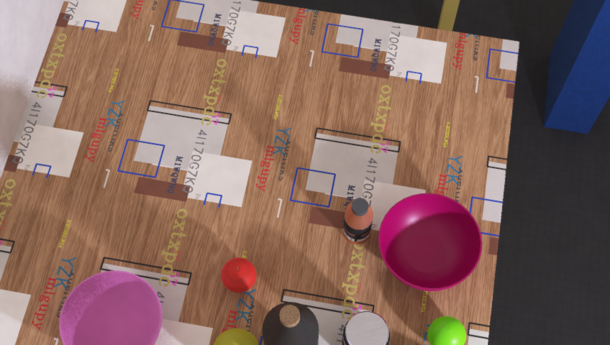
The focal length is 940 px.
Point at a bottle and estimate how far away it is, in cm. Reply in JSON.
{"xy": [290, 325], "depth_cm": 138.7}
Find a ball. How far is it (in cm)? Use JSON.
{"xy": [447, 332], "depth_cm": 162.4}
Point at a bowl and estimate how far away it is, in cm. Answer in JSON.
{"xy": [429, 241], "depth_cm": 176.2}
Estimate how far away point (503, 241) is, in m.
2.74
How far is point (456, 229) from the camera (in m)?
1.75
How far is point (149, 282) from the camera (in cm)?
173.3
